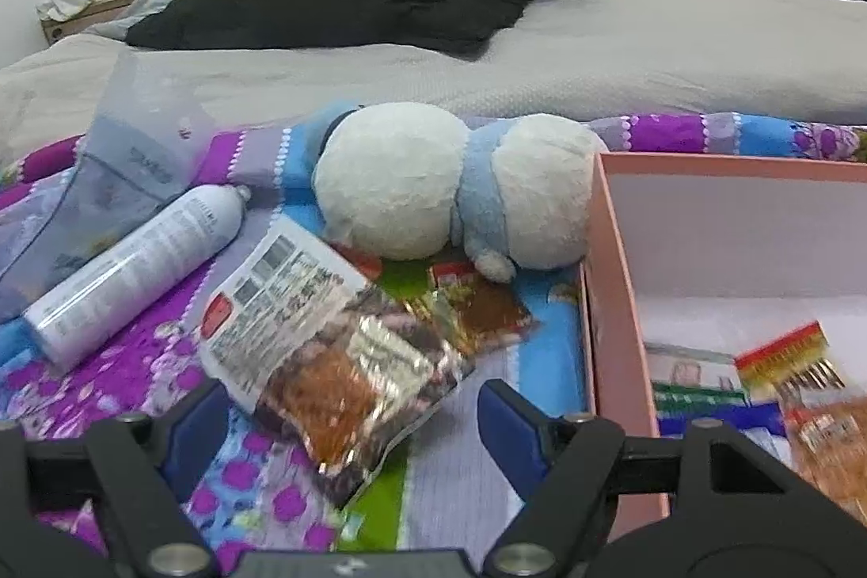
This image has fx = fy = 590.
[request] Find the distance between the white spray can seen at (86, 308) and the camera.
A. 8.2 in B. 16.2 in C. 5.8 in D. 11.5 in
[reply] B
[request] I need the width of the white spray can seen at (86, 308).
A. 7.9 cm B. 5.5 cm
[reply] B
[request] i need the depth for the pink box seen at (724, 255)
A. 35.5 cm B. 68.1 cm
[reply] A
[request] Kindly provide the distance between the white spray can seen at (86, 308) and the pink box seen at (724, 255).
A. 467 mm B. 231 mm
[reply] A
